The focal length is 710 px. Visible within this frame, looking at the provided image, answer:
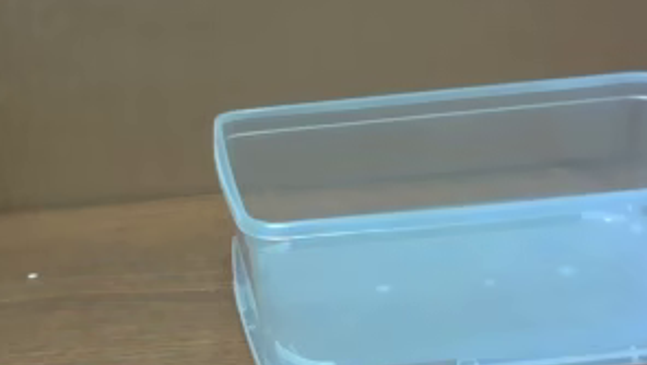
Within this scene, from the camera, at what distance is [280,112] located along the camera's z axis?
1.611 feet

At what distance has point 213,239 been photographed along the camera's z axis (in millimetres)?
557

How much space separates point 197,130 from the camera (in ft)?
2.003

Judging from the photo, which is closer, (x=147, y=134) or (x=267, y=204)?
(x=267, y=204)

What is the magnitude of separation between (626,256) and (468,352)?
9.1cm

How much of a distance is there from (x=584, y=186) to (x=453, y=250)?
0.248 meters

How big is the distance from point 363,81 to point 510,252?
28.2cm

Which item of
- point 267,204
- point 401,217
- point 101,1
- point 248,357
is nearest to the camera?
point 401,217

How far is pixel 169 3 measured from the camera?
56.4 cm

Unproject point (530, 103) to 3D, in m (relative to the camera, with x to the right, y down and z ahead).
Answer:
(0.139, -0.053, 0.535)

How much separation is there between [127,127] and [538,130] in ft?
1.053

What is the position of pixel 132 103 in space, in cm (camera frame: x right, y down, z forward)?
(-16.2, -6.7, 59.0)

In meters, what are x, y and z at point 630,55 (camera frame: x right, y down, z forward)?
(0.249, -0.104, 0.659)

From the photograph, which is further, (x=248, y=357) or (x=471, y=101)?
(x=471, y=101)

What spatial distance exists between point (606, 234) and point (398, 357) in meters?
0.119

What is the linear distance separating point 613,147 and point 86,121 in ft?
1.339

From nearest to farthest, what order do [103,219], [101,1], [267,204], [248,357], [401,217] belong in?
[401,217] < [248,357] < [267,204] < [101,1] < [103,219]

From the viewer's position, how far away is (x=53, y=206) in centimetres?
61.1

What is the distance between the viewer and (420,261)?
1.189 ft

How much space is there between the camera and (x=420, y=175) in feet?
1.758

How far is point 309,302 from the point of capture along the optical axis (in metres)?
0.364

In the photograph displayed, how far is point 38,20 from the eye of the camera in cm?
54.7
